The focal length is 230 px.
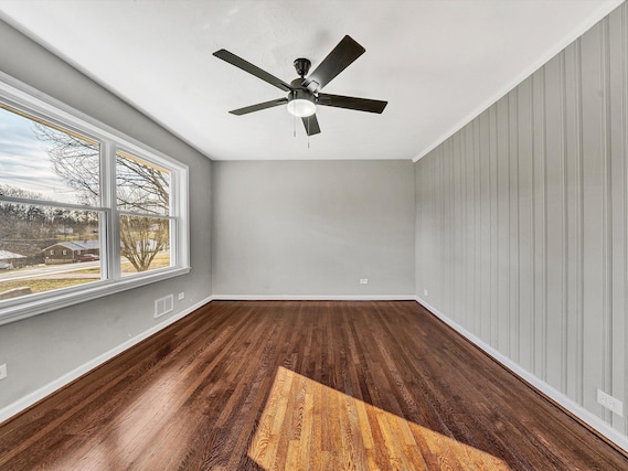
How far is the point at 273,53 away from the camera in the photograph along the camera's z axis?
1837 millimetres

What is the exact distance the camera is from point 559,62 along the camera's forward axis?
171 cm

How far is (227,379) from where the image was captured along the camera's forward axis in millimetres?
2060

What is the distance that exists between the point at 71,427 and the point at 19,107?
2.31 metres

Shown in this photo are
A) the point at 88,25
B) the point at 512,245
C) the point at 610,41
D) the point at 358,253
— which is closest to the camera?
the point at 610,41

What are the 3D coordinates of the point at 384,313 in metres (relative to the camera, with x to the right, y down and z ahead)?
(1.13, 1.24, 3.70)

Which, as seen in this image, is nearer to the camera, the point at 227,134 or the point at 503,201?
the point at 503,201

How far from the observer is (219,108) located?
2.65 m

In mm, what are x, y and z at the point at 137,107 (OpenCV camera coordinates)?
(-1996, -1455, 2718)

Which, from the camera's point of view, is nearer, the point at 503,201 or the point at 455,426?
the point at 455,426

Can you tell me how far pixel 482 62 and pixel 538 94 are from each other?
0.52 metres

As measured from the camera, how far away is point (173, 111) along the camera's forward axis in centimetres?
277

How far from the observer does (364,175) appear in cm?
442

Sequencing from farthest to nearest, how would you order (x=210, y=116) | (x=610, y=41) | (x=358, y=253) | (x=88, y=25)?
(x=358, y=253)
(x=210, y=116)
(x=88, y=25)
(x=610, y=41)

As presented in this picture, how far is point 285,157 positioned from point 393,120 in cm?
206

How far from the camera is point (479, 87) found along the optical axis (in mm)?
2238

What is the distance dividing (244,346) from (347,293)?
88.9 inches

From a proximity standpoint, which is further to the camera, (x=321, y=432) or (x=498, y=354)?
(x=498, y=354)

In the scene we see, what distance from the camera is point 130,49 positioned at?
6.05ft

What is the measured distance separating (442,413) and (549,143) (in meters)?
2.20

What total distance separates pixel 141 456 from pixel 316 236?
11.4ft

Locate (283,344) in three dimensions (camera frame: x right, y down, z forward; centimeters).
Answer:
(-35, 126, 272)

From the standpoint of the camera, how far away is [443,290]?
135 inches
